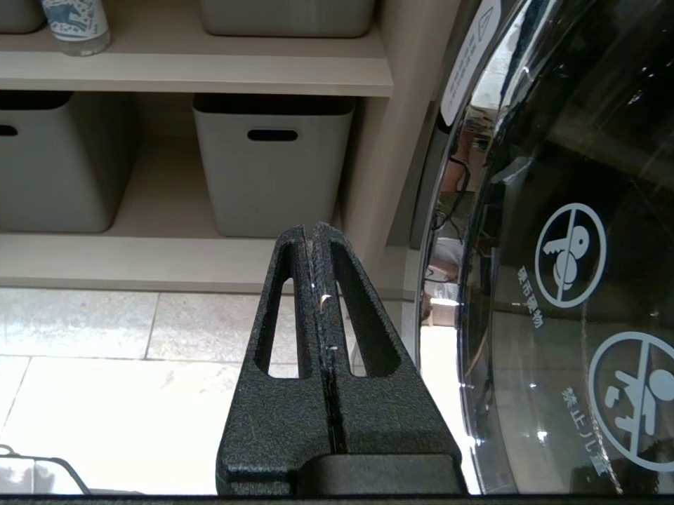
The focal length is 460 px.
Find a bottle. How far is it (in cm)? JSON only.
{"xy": [72, 27], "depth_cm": 55.4}
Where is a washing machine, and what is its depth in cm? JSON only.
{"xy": [569, 207], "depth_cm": 23.1}
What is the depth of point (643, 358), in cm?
18.4
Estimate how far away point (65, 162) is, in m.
0.779
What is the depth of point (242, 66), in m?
0.572
